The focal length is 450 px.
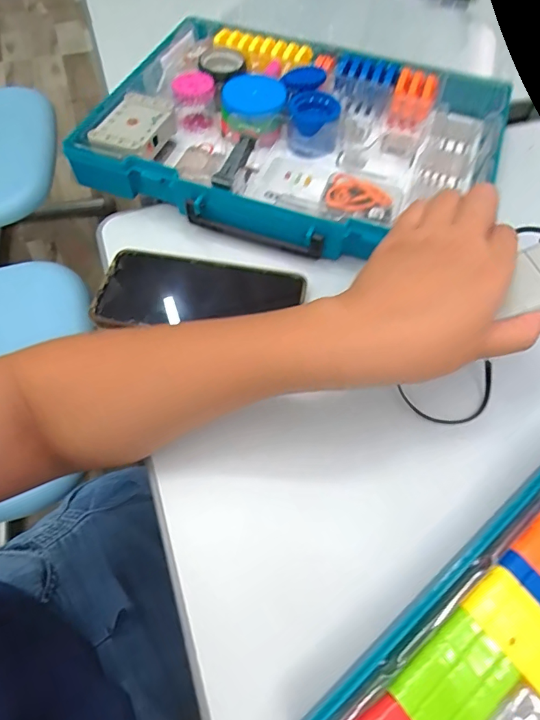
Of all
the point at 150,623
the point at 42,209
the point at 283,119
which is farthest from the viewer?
the point at 42,209

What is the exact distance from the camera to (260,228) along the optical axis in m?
0.376

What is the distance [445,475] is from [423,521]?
0.034 metres

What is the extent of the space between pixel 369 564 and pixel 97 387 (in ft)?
0.630

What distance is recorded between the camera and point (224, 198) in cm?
37.1

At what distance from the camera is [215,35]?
0.461 metres

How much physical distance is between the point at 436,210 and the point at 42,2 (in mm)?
1878

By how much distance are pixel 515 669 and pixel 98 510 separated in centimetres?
37.7

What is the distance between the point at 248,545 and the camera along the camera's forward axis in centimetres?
28.6

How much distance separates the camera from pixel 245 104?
0.411 meters

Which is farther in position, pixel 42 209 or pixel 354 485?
pixel 42 209

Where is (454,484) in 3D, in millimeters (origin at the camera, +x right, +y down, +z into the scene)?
(119, 81, 293)

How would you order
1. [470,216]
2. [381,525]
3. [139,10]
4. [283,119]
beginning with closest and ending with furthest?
[470,216], [381,525], [283,119], [139,10]

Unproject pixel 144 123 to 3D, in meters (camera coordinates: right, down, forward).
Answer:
(-0.110, -0.208, 0.399)

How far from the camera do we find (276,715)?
0.241 meters

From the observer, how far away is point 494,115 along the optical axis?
1.360 feet

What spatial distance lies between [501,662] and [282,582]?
119 mm

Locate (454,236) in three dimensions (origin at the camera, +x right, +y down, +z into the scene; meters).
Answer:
(0.101, -0.068, 0.250)

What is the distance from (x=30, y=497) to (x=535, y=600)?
535mm

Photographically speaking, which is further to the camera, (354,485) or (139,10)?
(139,10)

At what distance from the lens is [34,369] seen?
27.1 cm

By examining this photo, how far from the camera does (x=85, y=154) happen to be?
385 mm
